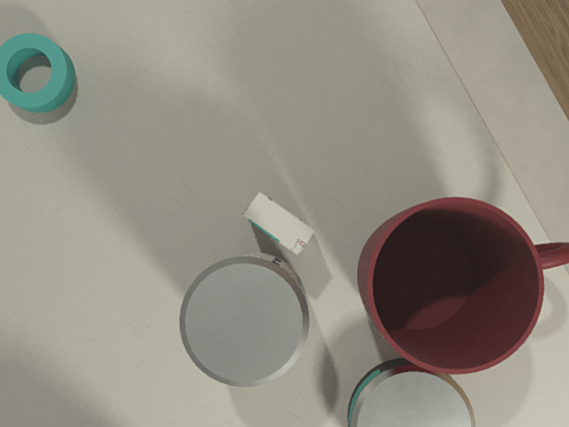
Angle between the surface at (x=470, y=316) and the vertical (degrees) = 4 deg
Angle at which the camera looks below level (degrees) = 88 deg
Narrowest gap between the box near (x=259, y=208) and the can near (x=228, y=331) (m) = 0.010 meters
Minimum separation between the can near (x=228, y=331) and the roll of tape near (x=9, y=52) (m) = 0.166 meters
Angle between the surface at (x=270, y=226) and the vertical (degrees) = 90 deg
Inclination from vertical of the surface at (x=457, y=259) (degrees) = 90 deg
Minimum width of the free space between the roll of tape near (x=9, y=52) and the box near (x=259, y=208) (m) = 0.159 meters
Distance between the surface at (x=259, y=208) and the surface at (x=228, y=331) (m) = 0.085 meters
